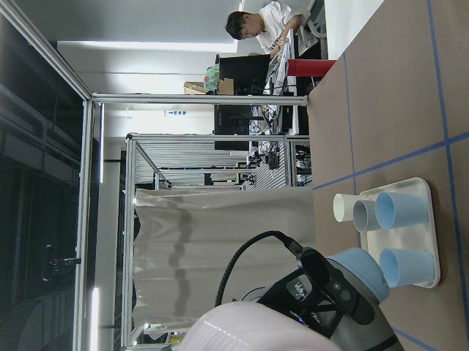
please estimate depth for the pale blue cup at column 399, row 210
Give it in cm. 64.4 centimetres.
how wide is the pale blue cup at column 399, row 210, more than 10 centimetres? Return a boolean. False
